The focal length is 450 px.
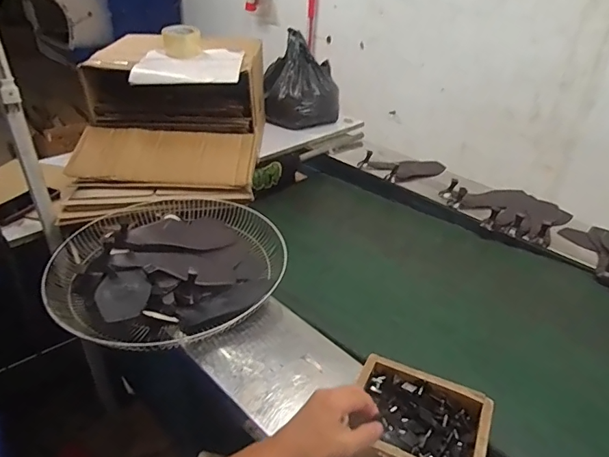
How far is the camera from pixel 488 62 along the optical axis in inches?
75.02

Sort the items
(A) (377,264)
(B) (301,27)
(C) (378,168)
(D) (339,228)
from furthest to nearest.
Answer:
1. (B) (301,27)
2. (C) (378,168)
3. (D) (339,228)
4. (A) (377,264)

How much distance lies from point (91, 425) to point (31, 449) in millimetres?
406

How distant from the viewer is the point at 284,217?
122.3 centimetres

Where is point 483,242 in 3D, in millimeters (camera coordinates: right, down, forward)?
(431, 34, 1074)

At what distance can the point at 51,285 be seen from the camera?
0.831 m

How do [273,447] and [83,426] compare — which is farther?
[83,426]

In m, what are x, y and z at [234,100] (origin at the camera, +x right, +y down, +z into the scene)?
(-0.204, -0.373, 1.296)

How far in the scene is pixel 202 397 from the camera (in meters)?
1.691

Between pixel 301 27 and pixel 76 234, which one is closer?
pixel 76 234

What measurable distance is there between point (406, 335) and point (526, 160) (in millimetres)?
1397

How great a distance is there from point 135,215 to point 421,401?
717mm

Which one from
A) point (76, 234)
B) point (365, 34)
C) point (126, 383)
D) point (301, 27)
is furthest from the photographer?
point (301, 27)

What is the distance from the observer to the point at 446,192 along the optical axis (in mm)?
1242

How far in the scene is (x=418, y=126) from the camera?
2.193 metres

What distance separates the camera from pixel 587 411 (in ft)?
2.320

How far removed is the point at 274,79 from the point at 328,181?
418 millimetres

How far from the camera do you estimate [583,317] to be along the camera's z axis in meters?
0.853

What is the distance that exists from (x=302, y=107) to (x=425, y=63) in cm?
91.3

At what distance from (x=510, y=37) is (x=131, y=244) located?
67.69 inches

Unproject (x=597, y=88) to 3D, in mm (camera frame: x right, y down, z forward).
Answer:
(1094, -522, 1662)

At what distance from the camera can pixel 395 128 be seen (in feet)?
7.498

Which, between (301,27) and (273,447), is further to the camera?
(301,27)
